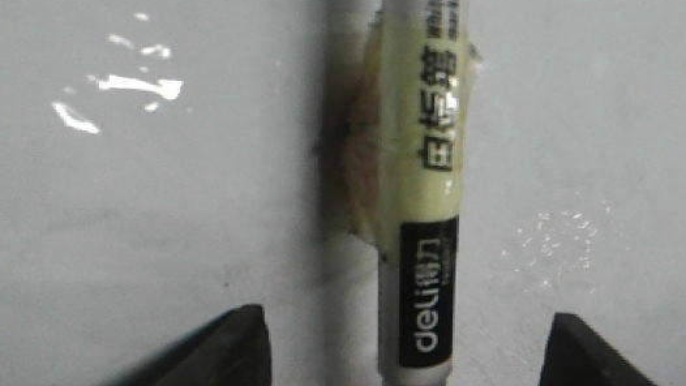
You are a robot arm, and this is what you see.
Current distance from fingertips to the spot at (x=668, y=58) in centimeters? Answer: 12.3cm, roughly.
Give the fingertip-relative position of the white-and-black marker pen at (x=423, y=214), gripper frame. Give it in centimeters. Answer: Estimate: 0.3cm right, 2.5cm up and 0.7cm forward.
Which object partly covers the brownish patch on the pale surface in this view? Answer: The marker pen
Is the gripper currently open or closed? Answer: Open
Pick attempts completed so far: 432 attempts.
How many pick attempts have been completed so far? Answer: 432 attempts
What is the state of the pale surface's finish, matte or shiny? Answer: The pale surface is shiny, with bright reflections on it.
